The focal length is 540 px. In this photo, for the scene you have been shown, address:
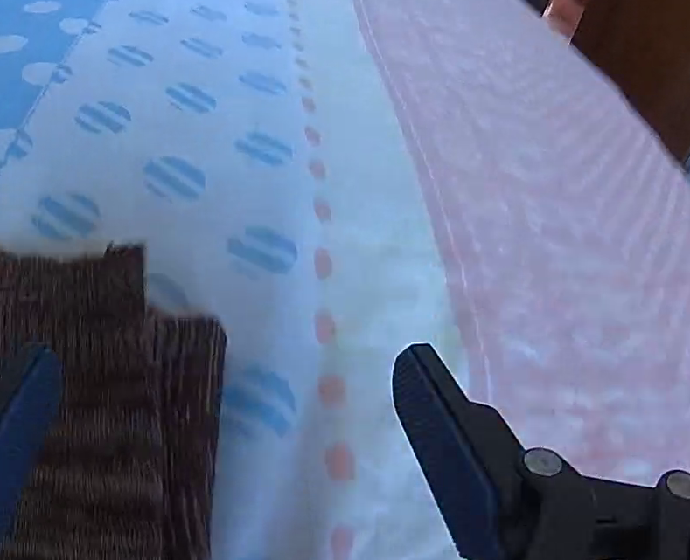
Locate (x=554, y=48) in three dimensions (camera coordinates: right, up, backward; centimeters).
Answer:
(29.3, 29.0, -63.3)

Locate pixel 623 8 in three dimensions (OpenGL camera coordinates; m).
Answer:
(1.355, 1.148, -2.008)

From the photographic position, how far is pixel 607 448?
0.752 ft

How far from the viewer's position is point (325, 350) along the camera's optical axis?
0.219 metres

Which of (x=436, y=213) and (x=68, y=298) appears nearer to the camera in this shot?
(x=68, y=298)

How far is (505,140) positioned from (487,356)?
0.689 ft

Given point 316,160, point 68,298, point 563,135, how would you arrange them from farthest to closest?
point 563,135 > point 316,160 > point 68,298

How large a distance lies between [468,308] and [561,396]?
2.55 inches

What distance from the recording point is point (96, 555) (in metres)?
0.132

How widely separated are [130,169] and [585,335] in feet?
0.835

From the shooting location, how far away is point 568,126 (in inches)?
18.08

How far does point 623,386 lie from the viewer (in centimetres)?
25.9

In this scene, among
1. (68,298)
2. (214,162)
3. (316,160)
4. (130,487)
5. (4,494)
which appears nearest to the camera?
(4,494)

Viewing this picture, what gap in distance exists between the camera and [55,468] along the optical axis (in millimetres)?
141

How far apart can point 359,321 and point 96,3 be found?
32.6 centimetres

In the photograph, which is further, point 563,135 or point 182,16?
point 563,135

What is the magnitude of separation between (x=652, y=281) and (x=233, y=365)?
0.958 feet

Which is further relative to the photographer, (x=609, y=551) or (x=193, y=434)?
(x=193, y=434)

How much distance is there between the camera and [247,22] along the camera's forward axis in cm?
39.7

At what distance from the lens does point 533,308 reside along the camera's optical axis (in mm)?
277

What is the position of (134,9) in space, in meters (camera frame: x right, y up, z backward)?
(-0.158, 0.211, -0.358)

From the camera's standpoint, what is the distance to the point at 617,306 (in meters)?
0.301

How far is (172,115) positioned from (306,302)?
0.456 ft
